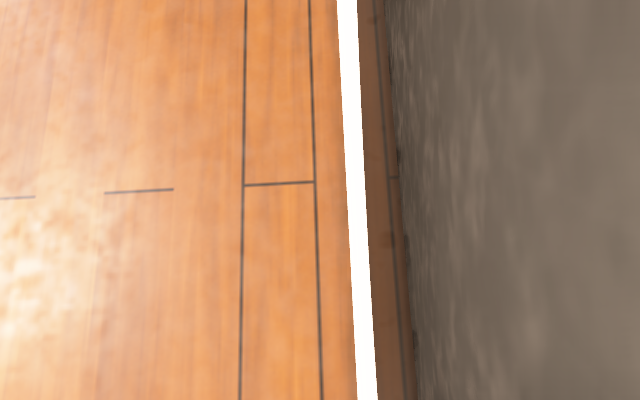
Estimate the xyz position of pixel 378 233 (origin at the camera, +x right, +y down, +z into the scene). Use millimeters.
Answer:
(108, 62, 909)

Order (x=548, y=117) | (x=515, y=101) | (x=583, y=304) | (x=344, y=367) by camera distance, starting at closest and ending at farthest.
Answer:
(x=583, y=304), (x=548, y=117), (x=515, y=101), (x=344, y=367)

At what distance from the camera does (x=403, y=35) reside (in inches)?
30.01

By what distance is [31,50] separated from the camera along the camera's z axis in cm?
108.7

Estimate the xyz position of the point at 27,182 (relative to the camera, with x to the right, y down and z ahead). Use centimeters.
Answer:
(-58.9, -3.5, 99.0)

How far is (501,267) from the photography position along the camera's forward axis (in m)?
0.329

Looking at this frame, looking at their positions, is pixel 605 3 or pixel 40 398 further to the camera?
pixel 40 398

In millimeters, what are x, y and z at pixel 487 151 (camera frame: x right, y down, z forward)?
(118, -34, 347)

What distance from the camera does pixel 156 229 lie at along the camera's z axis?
3.087 feet

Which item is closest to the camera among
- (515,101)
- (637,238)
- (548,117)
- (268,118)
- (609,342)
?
(637,238)

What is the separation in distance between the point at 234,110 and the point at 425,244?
534mm

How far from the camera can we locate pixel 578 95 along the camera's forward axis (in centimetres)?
21.0

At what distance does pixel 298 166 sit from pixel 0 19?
78.4cm

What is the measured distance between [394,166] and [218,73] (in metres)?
0.420

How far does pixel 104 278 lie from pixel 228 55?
51.7cm

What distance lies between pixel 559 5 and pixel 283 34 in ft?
2.931

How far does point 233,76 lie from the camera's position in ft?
3.385

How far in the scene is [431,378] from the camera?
0.660 meters

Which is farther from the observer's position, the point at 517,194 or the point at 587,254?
the point at 517,194

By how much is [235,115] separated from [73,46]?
0.413m

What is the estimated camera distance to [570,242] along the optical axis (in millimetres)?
224

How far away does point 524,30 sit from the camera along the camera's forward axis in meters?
0.266

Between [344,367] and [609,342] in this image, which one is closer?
[609,342]
